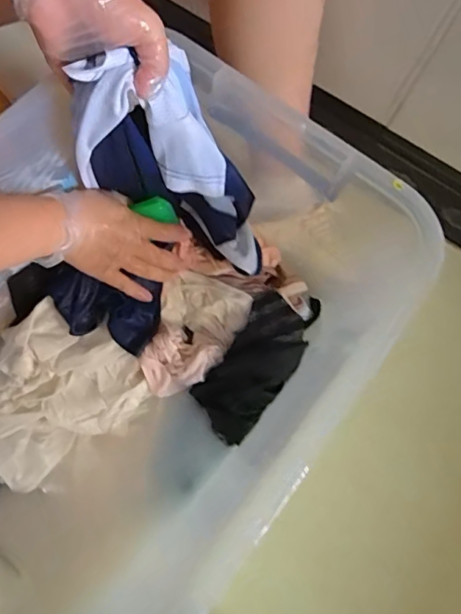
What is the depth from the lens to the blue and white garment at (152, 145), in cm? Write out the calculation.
Edges: (128, 49), (235, 268)
Real size parallel to the image plane ≈ 23.1 cm
Apparent size = √((235 - 128)² + (268 - 49)²) = 244 px
Focal length ≈ 500 px
Distance = focal length · real size / apparent size = 500 · 23.1 / 244 = 47.3 cm
